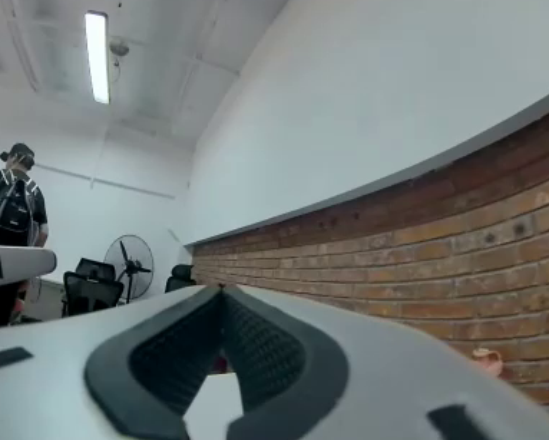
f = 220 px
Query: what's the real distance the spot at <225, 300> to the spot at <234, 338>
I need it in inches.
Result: 0.8 inches
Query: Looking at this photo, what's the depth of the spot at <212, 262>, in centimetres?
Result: 213.8 centimetres
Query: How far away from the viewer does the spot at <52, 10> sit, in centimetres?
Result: 80.4 centimetres
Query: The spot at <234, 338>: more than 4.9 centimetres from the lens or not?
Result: Yes
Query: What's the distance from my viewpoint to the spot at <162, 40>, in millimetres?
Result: 1514 millimetres
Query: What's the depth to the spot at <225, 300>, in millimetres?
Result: 108 millimetres
